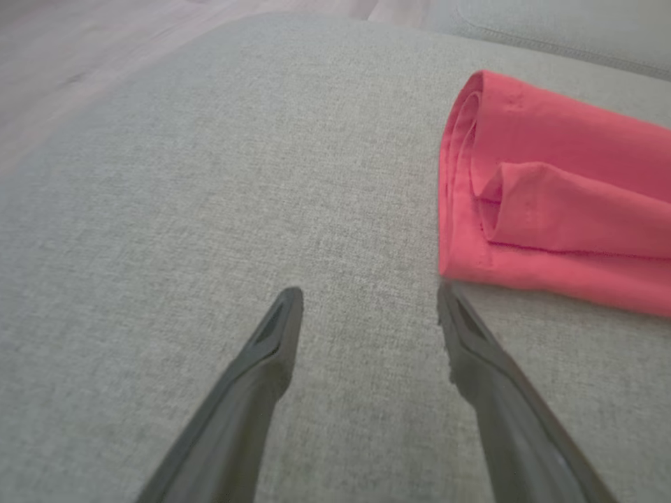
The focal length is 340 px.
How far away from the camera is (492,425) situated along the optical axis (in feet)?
0.220

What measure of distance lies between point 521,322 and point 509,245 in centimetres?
3.0

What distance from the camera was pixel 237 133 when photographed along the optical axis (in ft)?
0.641

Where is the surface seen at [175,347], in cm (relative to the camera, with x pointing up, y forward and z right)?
(-3.3, 12.1, -5.5)

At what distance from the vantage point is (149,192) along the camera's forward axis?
168mm

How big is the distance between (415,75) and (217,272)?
0.198m

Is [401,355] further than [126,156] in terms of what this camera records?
No

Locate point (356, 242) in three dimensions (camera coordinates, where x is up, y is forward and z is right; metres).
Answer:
(0.004, 0.144, 0.009)

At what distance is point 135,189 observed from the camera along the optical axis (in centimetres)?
16.9

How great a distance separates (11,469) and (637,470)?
194 mm

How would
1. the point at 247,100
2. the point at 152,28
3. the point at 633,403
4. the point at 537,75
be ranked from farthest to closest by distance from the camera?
1. the point at 152,28
2. the point at 537,75
3. the point at 247,100
4. the point at 633,403

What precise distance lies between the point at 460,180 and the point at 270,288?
92 millimetres

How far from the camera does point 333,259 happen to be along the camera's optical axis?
139mm

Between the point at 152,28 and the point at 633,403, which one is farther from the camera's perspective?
the point at 152,28

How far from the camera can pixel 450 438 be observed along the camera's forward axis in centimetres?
10.1

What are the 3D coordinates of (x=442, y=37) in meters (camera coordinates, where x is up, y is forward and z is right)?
(0.202, 0.317, 0.101)

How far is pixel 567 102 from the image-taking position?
14.0cm

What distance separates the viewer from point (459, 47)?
293 mm

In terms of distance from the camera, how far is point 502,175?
125mm

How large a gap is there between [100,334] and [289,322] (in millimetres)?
79

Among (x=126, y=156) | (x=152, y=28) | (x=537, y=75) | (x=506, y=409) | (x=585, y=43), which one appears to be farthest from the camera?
(x=152, y=28)

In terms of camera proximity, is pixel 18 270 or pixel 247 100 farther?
pixel 247 100

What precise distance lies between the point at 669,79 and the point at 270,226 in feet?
2.006
